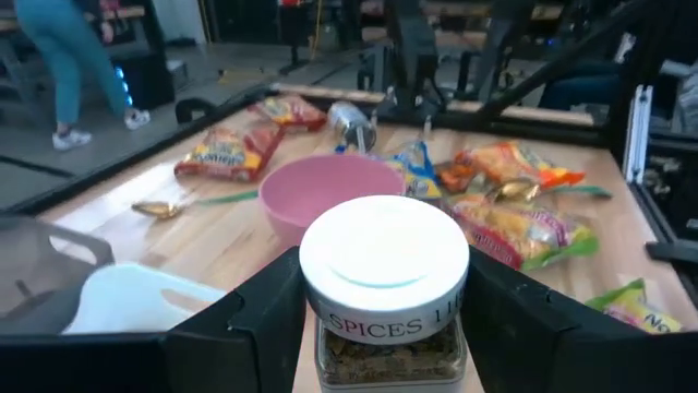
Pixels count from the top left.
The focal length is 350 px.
As for point [369, 142] and point [412, 156], the farther away is point [369, 142].
The distance between the camera and point [165, 76] comes out to 3.563m.
Of point [125, 137] and point [271, 201], the more distant from the viewpoint is point [125, 137].
Point [624, 163] appears at a camera distance of 0.528m.
The direct distance between point [125, 137] and point [271, 201] works out to 3.132m.
